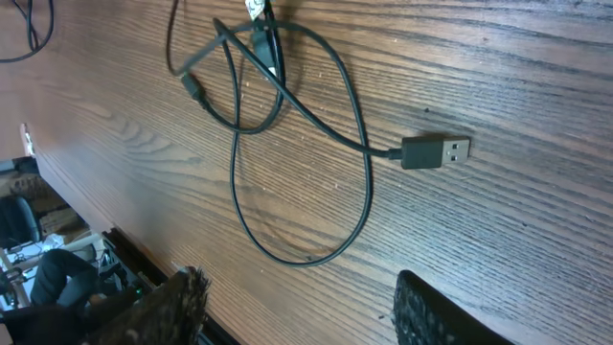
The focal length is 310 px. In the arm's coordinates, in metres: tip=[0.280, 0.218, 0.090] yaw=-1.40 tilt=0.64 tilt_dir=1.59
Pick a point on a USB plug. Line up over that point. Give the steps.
USB plug: pixel (436, 151)
Going straight down, the gripper lands at: (412, 186)
Gap right in the picture ≈ 0.012 m
Gap up in the picture ≈ 0.024 m
Picture right, in the arm's axes = (cos(yaw), sin(yaw)) = (cos(-1.40), sin(-1.40)) = (0.170, -0.985)
Picture up, in the arm's axes = (-sin(yaw), cos(yaw)) = (0.985, 0.170)
Move = gap right × picture right + gap up × picture up = 0.012 × (0.170, -0.985) + 0.024 × (0.985, 0.170) = (0.026, -0.008) m
New position = tip + move = (0.280, 0.218) + (0.026, -0.008) = (0.306, 0.210) m
Length of the move = √(0.026² + (-0.008)²) = 0.027 m
Already lined up (within 0.02 m)? 0.027 ≥ 0.02, so no
